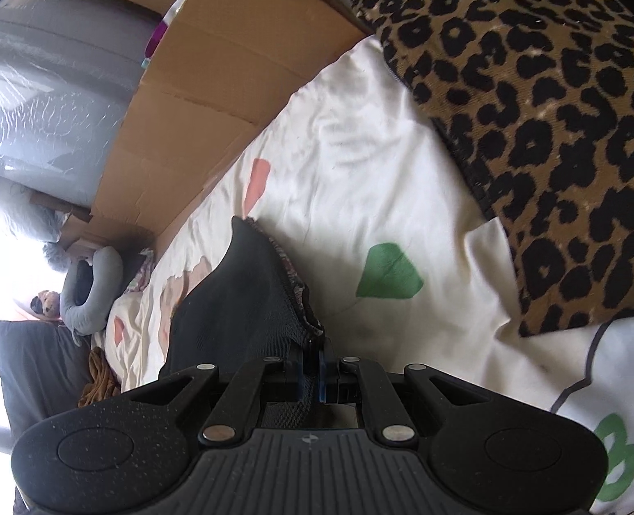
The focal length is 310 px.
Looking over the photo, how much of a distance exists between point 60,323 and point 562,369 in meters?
1.13

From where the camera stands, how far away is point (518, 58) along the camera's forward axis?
9.8 centimetres

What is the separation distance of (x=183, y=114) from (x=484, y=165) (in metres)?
0.43

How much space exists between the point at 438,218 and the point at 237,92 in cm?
34.1

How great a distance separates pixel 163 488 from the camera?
0.04 metres

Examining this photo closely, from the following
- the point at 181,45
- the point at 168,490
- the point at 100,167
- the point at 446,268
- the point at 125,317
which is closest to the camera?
the point at 168,490

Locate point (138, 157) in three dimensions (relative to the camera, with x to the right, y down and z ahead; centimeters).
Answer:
(-34.1, -19.6, 48.9)

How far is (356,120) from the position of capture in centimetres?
26.5

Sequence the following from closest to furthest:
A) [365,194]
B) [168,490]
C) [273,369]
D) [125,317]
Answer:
[168,490], [273,369], [365,194], [125,317]

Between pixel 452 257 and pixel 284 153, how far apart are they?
0.24 m

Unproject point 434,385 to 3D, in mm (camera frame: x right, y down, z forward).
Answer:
(33, 35, 75)

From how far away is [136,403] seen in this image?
0.06m

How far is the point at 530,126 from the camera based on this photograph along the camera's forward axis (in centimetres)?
11.0

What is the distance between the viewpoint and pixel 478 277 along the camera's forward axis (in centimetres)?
15.0

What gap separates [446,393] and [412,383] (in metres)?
0.01

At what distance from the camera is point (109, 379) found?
62.6cm

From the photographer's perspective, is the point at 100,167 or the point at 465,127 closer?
the point at 465,127

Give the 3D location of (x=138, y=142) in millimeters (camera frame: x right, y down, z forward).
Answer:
(-318, -212, 450)

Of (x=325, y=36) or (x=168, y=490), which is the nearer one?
(x=168, y=490)

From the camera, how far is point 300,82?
371 mm

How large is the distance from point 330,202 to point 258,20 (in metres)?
0.24

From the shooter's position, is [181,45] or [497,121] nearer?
[497,121]

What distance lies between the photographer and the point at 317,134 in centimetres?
30.3
